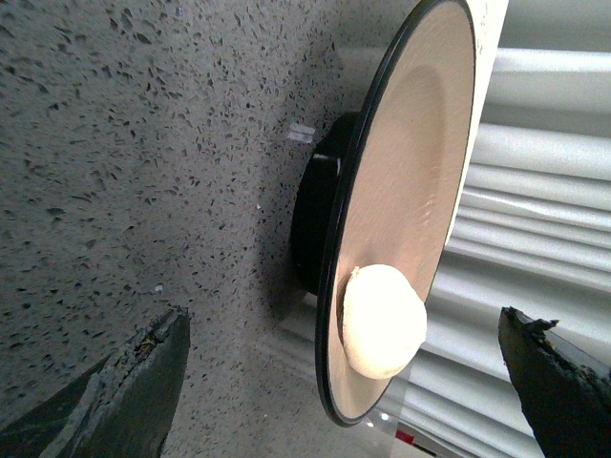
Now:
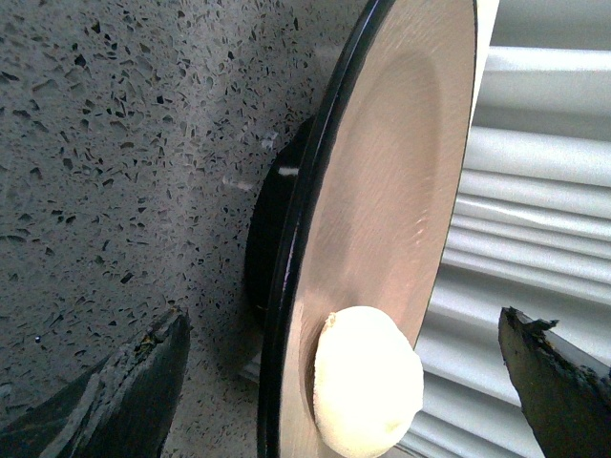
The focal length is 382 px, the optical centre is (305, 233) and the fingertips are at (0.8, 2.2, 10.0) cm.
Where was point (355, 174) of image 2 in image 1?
[375, 161]
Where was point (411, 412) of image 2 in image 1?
[416, 342]
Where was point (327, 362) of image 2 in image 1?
[353, 302]
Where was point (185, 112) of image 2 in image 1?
[261, 113]
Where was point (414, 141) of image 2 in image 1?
[423, 136]
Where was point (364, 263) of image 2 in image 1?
[380, 235]
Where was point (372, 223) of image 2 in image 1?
[388, 202]
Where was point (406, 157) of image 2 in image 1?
[416, 149]
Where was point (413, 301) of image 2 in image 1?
[421, 273]
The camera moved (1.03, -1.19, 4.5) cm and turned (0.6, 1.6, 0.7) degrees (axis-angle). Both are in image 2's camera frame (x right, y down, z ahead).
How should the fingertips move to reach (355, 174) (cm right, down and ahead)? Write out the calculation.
Same point in image 1: (375, 161)
Lens distortion: small
With the camera's turn undone = (375, 161) rotated by (-0.6, -1.6, -0.7) degrees = (363, 165)
Shift in y = 165 - 174 = -9 px, too small to triangulate
Estimated depth ≈ 16.4 cm
Right of the camera = (x - centre x) * depth / focal length = (355 - 305) * 16.4 / 382 = 2.1 cm
Down from the camera = (y - centre y) * depth / focal length = (174 - 233) * 16.4 / 382 = -2.5 cm
Offset = (right, down, depth) - fingertips = (2.1, -2.5, 16.4) - (0.8, 2.2, 10.0) = (1.3, -4.7, 6.4) cm
Is that point where the fingertips would close? no
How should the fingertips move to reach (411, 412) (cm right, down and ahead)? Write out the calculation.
Same point in image 1: (416, 342)
Lens distortion: small
With the camera's turn undone = (416, 342) rotated by (-0.6, -1.6, -0.7) degrees = (406, 344)
Shift in y = 344 - 412 = -68 px
Pixels from centre = 344 - 233 = 111 px
Depth = (focal length * move down - pixels from centre * move ahead) / shift = (382 * (-1.19) - 111 * 4.5) / (-68) = (-454.58 - 499.5) / (-68) = -954.08 / (-68) = 14.0 cm
Right of the camera = (x - centre x) * depth / focal length = (411 - 305) * 14.0 / 382 = 3.9 cm
Down from the camera = (y - centre y) * depth / focal length = (412 - 233) * 14.0 / 382 = 6.6 cm
Offset = (right, down, depth) - fingertips = (3.9, 6.6, 14.0) - (0.8, 2.2, 10.0) = (3.1, 4.4, 4.0) cm
Is that point where the fingertips would close? no
